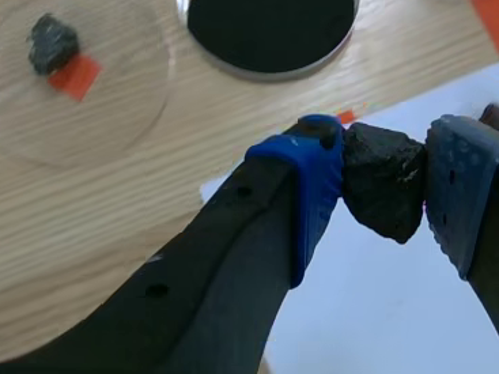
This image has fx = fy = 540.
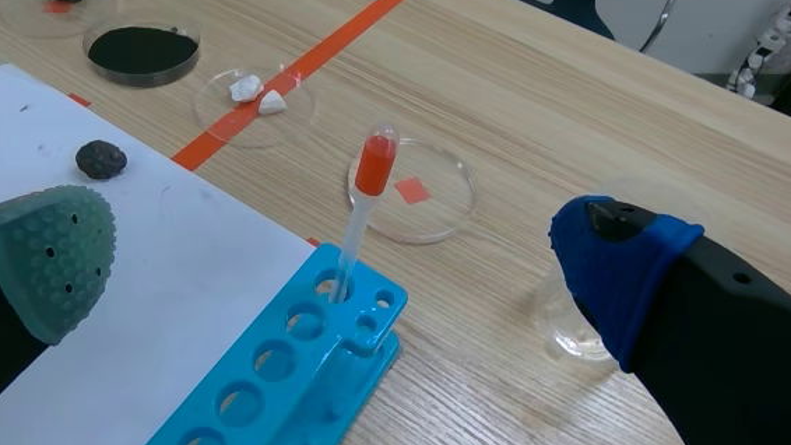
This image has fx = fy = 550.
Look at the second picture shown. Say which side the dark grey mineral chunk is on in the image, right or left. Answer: left
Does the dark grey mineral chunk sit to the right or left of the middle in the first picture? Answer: right
